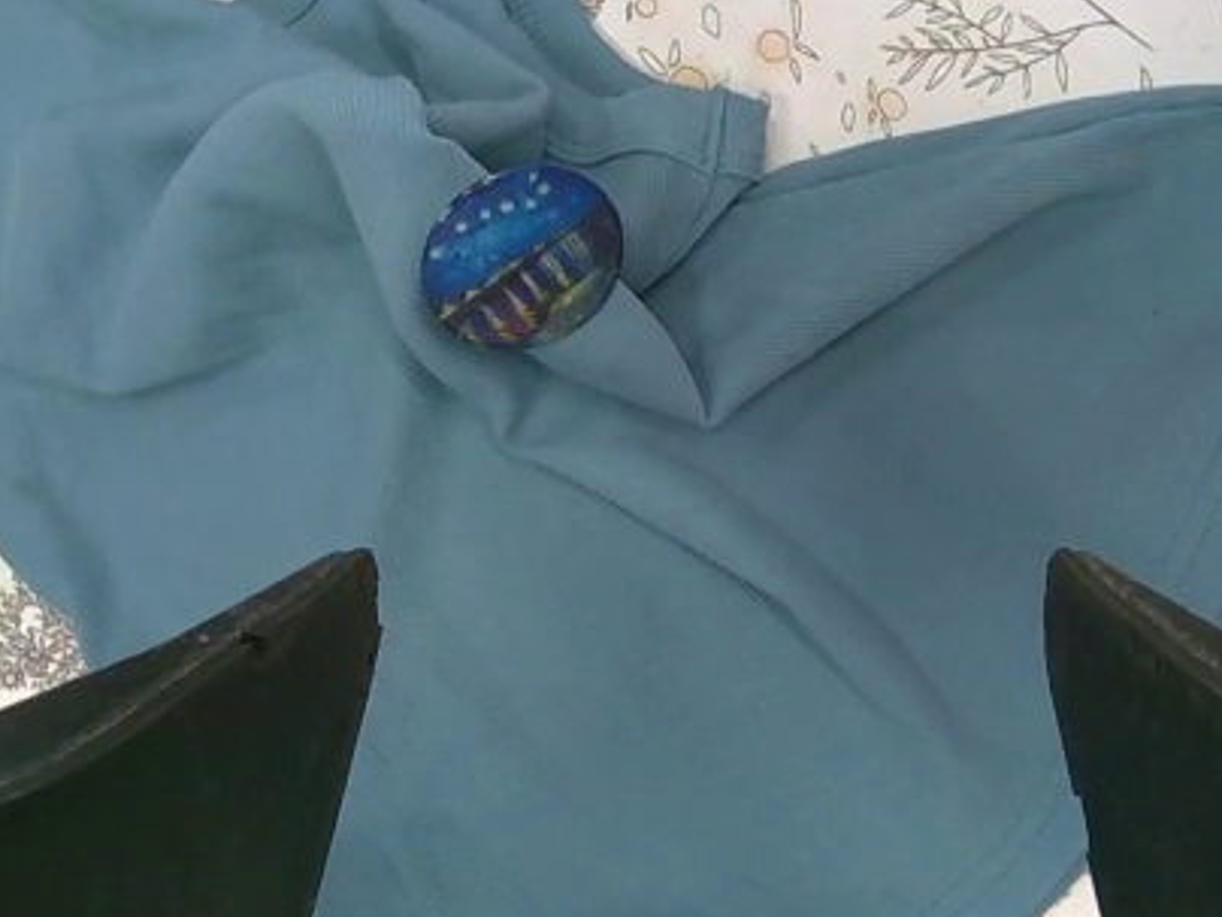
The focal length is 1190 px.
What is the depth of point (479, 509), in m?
0.313
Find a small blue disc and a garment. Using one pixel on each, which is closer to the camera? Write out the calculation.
Small blue disc: pixel (524, 246), depth ≈ 24.3 cm
Garment: pixel (706, 791), depth ≈ 30.4 cm
Compare the depths: 24.3 < 30.4
Closer to the camera: small blue disc
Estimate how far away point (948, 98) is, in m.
0.295
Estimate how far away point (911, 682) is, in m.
0.295
